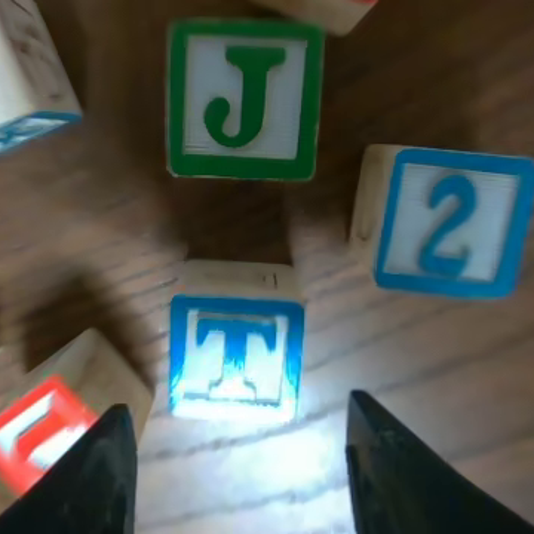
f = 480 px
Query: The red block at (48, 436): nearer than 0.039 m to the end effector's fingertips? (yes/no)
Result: No
